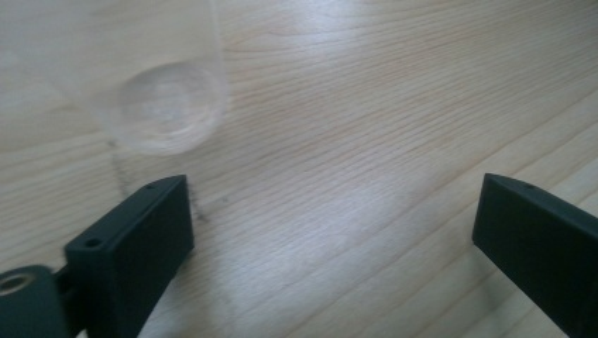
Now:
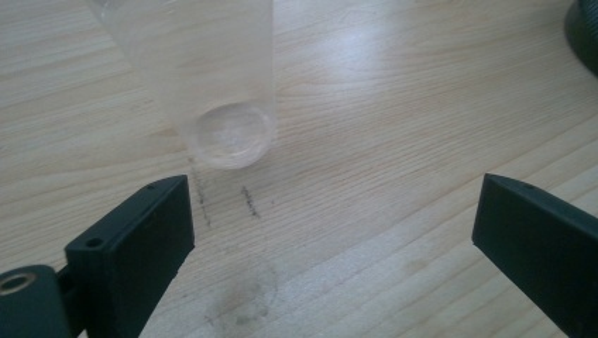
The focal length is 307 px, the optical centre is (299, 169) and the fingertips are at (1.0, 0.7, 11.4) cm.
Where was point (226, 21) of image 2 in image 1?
out of view
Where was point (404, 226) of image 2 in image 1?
[400, 224]
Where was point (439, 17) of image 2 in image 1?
out of view
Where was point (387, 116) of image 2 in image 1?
[375, 76]
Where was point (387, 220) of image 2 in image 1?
[378, 217]
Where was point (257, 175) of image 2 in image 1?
[204, 162]
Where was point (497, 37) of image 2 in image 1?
out of view
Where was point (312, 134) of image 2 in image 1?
[278, 103]
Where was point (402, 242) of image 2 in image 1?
[399, 245]
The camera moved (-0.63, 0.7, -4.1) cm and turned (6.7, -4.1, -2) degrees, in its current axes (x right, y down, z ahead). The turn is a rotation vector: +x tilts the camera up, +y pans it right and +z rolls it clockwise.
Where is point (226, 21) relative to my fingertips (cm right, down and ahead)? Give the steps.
Same point in image 1: out of view, so can't triangulate
Depth by eye ≈ 11.8 cm
Right of the camera = (x - centre x) * depth / focal length = (226 - 299) * 11.8 / 307 = -2.8 cm
Down from the camera = (y - centre y) * depth / focal length = (21 - 169) * 11.8 / 307 = -5.7 cm
From the fingertips = (right, down, depth) - fingertips = (-2.8, -5.7, 11.8) - (1.0, 0.7, 11.4) = (-3.8, -6.4, 0.4) cm
Is that point where the fingertips would close? no
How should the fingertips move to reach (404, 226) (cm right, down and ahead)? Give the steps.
Same point in image 1: (400, 224)
Lens distortion: small
Corrected for the turn = (400, 224) rotated by (-6.7, 4.1, 2) degrees = (426, 268)
Shift in y = 268 - 226 = 42 px
Pixels from centre = 268 - 169 = 99 px
Depth = (focal length * move down - pixels from centre * move ahead) / shift = (307 * 0.7 - 99 * (-4.1)) / 42 = (214.9 - (-405.9)) / 42 = 620.8 / 42 = 14.8 cm
Right of the camera = (x - centre x) * depth / focal length = (404 - 299) * 14.8 / 307 = 5.1 cm
Down from the camera = (y - centre y) * depth / focal length = (226 - 169) * 14.8 / 307 = 2.7 cm
From the fingertips = (right, down, depth) - fingertips = (5.1, 2.7, 14.8) - (1.0, 0.7, 11.4) = (4.1, 2.0, 3.4) cm
Is that point where the fingertips would close? no
